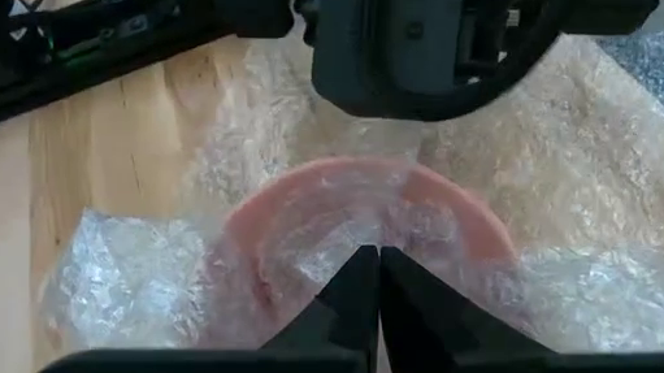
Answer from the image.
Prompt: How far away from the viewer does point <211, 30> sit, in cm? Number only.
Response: 31.6

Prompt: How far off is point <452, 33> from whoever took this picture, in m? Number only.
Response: 0.118

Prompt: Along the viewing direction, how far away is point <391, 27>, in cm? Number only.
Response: 12.1

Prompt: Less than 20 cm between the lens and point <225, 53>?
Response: No.

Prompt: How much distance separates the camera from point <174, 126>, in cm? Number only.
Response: 29.2

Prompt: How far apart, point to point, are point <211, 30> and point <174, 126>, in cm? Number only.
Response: 8.0

